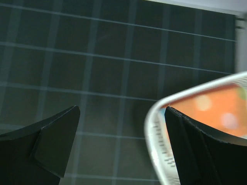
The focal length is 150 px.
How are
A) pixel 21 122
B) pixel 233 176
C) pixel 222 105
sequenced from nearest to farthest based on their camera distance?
pixel 233 176
pixel 21 122
pixel 222 105

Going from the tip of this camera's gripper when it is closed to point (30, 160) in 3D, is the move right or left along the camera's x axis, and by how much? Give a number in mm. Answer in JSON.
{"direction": "left", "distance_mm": 43}

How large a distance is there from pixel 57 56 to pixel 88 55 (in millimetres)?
80

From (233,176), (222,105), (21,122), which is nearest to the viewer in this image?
(233,176)

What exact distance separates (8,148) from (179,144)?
0.345 feet

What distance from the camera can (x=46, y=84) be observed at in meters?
0.39

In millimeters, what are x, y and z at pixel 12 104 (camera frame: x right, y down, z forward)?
(-281, 30, 378)

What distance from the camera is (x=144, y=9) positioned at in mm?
445

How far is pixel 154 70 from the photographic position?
0.43 meters

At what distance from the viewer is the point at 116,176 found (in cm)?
39.6

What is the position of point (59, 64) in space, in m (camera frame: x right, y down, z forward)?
(-0.173, -0.074, 0.401)

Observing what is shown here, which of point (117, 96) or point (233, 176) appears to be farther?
point (117, 96)

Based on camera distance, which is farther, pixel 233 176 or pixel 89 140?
pixel 89 140

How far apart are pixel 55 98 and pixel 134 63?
23.2 centimetres

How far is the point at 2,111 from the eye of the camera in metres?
0.37

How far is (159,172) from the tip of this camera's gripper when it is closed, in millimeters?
249

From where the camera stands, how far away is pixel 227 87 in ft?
1.33

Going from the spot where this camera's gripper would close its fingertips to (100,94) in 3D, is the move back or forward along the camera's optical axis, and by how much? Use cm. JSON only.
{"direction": "forward", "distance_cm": 25.9}

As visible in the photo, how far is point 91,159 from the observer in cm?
39.1

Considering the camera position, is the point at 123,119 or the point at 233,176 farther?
the point at 123,119

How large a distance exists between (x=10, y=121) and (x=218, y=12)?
677mm

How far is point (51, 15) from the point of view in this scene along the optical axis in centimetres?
41.1

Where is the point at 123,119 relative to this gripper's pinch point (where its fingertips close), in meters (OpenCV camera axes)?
(0.002, 0.056, 0.261)

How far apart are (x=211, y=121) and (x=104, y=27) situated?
0.39 m

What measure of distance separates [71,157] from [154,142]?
21.3cm

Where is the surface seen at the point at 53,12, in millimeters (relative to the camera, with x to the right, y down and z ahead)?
(-196, -220, 412)

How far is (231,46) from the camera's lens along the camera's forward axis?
1.542ft
